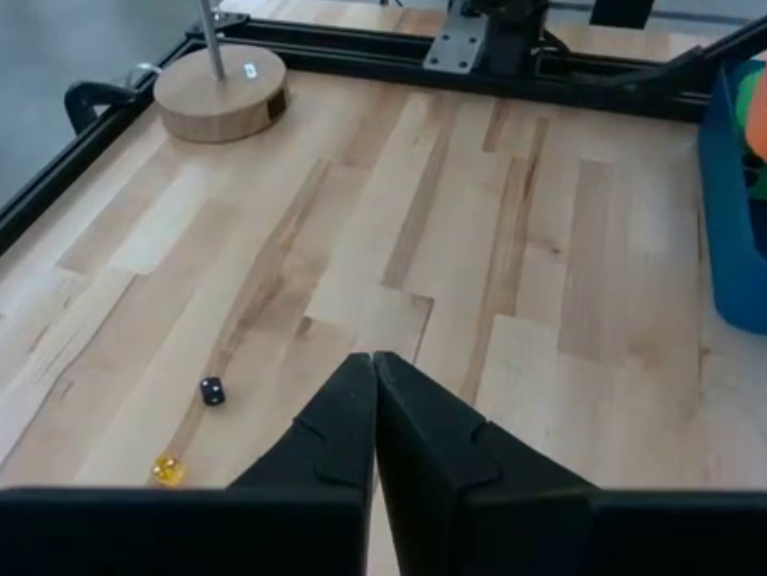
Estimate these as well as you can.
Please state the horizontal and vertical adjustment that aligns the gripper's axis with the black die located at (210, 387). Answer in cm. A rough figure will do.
The alignment correction needed for the black die located at (210, 387) in the gripper's frame is 8 cm to the left and 13 cm down.

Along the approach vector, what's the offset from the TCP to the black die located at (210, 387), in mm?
It's 214 mm.

